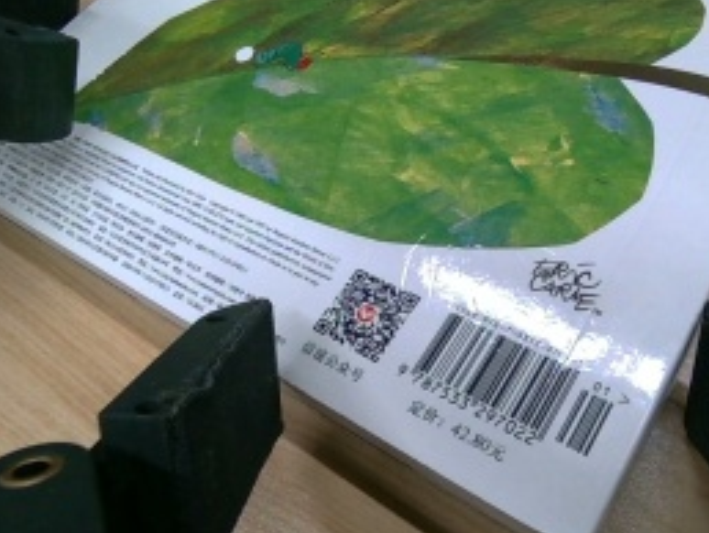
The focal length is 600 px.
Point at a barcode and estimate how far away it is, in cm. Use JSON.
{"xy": [476, 361], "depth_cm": 9.0}
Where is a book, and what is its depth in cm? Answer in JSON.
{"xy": [457, 166], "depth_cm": 10.7}
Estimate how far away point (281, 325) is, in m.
0.099
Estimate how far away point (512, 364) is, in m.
0.089
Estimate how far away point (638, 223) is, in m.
0.097
